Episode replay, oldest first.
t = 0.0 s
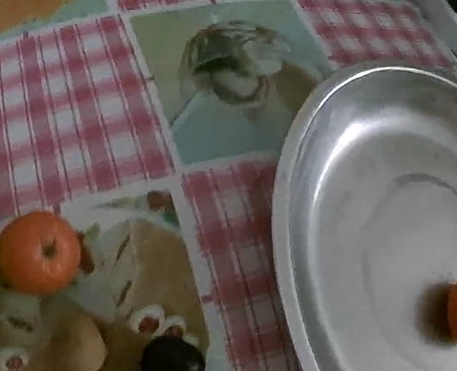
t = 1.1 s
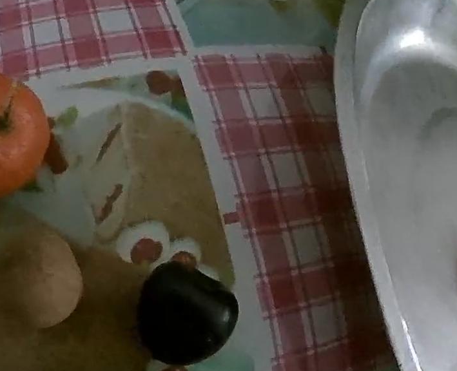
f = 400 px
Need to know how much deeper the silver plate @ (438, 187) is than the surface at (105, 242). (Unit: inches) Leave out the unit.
2.0
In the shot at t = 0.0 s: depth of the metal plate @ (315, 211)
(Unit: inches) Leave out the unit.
7.9
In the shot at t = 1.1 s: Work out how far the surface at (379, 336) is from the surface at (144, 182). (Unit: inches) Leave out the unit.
3.9
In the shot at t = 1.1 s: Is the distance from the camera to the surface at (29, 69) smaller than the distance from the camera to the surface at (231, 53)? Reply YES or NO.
YES
